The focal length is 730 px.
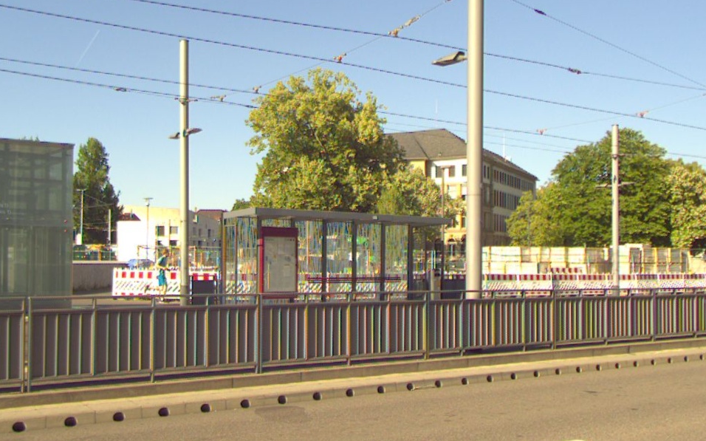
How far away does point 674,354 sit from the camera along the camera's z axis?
45.1 feet

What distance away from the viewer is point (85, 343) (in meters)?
7.55

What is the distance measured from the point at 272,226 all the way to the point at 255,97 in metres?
57.3

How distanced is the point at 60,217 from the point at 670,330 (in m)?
14.1

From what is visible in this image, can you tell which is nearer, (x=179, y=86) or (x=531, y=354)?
(x=531, y=354)

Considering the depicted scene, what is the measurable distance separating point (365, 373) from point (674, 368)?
17.0ft

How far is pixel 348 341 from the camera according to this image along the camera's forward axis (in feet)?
32.4

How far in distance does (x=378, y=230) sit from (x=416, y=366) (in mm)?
14133

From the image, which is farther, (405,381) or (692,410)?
(405,381)

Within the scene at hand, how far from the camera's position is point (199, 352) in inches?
333

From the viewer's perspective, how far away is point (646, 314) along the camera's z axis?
14.3 m

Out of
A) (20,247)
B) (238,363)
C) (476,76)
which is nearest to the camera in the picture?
(238,363)

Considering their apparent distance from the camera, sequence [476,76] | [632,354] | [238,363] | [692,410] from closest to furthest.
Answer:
[692,410], [238,363], [476,76], [632,354]

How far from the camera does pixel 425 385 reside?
9606 mm

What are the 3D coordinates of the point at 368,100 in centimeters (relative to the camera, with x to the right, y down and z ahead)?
(141, -1202, 7719)

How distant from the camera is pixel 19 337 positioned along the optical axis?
23.5ft

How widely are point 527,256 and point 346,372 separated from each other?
108ft

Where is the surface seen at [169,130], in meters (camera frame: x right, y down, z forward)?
(-5.24, -2.48, 20.27)

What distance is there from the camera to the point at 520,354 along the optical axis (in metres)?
11.9

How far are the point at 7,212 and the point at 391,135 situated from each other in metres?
65.5

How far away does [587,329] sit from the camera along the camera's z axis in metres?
13.2

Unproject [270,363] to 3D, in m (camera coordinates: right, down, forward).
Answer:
(-1.05, 1.74, 9.15)

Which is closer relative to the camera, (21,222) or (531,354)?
(531,354)
